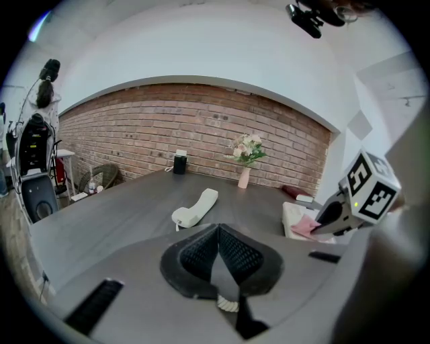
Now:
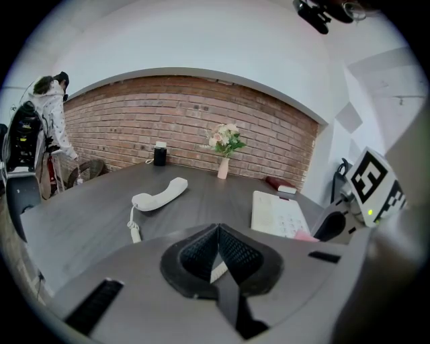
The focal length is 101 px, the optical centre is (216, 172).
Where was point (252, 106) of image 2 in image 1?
[270, 116]
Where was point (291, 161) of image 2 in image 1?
[306, 170]
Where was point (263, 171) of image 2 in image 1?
[280, 180]
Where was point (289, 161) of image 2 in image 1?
[304, 170]
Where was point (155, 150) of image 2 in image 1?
[175, 158]
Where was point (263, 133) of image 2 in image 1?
[280, 142]
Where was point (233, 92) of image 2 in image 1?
[251, 102]
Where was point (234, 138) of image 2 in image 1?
[255, 148]
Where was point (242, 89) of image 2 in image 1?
[259, 99]
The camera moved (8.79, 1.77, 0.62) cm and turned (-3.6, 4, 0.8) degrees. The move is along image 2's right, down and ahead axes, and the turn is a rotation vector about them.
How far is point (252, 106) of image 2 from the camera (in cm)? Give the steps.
Same point in image 1: (270, 116)
Lens distortion: too large to triangulate
Depth ≈ 67.1 cm
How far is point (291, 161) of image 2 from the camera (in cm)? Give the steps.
Same point in image 1: (306, 170)
Lens distortion: too large to triangulate
Depth ≈ 79.5 cm
